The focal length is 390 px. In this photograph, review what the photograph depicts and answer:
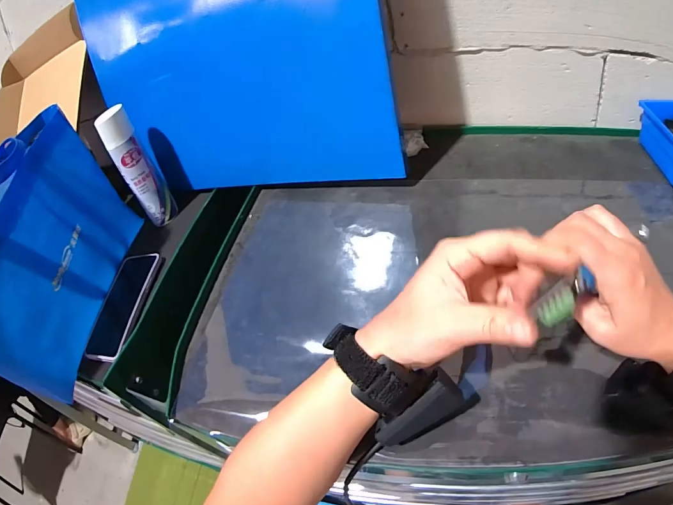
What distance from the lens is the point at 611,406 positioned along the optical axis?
235 millimetres

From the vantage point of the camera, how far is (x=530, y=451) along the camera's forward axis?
0.250m

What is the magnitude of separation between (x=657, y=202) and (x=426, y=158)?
323mm

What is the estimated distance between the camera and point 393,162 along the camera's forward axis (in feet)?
1.539

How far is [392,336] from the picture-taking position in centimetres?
23.5

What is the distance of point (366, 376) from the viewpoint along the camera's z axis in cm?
23.9

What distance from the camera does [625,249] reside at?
19.7 cm

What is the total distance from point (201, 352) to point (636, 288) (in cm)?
40.5

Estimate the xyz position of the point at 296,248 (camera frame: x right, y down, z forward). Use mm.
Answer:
(-48, -5, 468)

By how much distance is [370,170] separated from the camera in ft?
1.600

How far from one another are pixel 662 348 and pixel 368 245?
0.318 meters

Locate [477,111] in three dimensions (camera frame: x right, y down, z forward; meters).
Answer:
(0.202, -0.209, 0.527)

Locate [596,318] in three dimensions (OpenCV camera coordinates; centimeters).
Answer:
(16.5, 4.6, 21.1)

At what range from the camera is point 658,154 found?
0.391 meters

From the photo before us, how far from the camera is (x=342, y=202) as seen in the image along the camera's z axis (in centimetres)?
50.9
